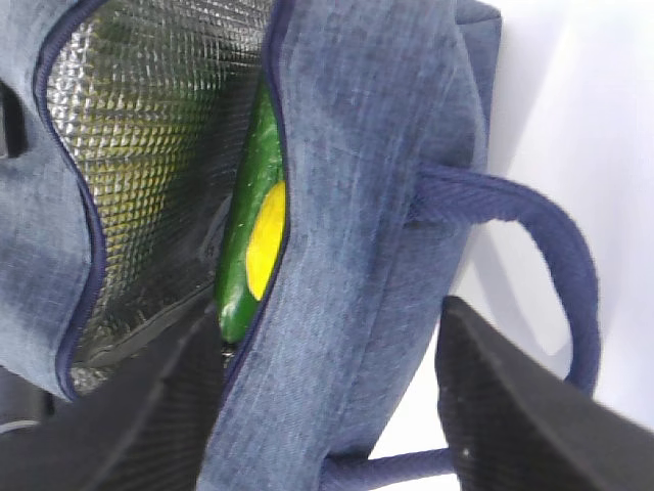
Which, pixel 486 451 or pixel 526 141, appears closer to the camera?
pixel 486 451

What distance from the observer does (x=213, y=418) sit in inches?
4.38

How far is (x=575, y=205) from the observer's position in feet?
0.745

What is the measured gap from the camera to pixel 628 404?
7.84 inches

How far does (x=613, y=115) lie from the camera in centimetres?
22.0

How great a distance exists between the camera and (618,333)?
206mm

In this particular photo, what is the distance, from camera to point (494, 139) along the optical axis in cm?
26.8

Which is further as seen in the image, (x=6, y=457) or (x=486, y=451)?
(x=486, y=451)

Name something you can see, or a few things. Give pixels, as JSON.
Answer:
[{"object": "lemon", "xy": [268, 236]}, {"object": "green cucumber", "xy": [246, 230]}, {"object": "bag wall", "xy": [358, 256]}]

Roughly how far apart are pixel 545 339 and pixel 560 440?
0.180 metres

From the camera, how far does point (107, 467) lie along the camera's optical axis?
6.1 cm

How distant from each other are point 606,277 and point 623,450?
168 millimetres

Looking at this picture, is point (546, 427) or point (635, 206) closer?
point (546, 427)

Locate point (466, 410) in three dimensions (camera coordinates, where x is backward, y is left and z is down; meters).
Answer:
(-0.098, -0.027, 0.036)

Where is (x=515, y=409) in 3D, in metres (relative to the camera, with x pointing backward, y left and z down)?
(-0.075, -0.028, 0.027)

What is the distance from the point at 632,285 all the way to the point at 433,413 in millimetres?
123

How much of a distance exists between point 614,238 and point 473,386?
0.500ft

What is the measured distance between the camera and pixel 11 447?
6.5 cm
